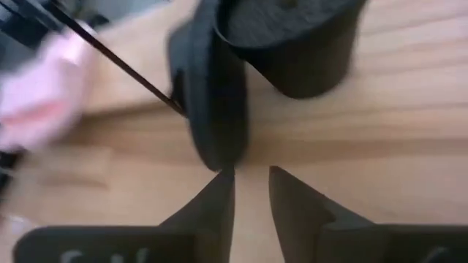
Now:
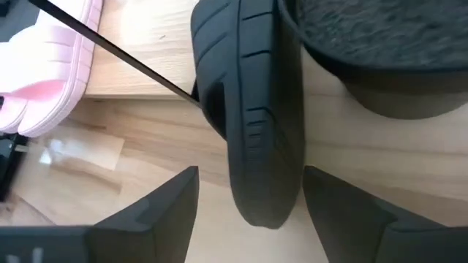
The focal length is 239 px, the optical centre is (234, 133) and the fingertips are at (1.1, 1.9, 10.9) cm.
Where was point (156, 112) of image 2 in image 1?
[138, 123]
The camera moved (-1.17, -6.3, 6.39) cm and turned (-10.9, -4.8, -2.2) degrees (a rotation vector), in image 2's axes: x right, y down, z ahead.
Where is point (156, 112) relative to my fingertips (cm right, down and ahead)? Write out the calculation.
Same point in image 1: (138, 123)
Lens distortion: small
Corrected for the turn = (138, 123) rotated by (10.9, 4.8, 2.2) degrees = (160, 74)
Shift in y = 74 - 112 = -38 px
Pixels from centre = 74 - 133 = -59 px
Depth = (focal length * move down - pixels from centre * move ahead) / shift = (239 * (-6.3) - (-59) * 6.39) / (-38) = (-1505.7 - (-377.01)) / (-38) = -1128.69 / (-38) = 29.7 cm
Right of the camera = (x - centre x) * depth / focal length = (156 - 234) * 29.7 / 239 = -9.7 cm
Down from the camera = (y - centre y) * depth / focal length = (112 - 133) * 29.7 / 239 = -2.6 cm
From the fingertips = (right, down, depth) - fingertips = (-9.7, -2.6, 29.7) - (1.1, 1.9, 10.9) = (-10.8, -4.5, 18.8) cm
Between the fingers? no
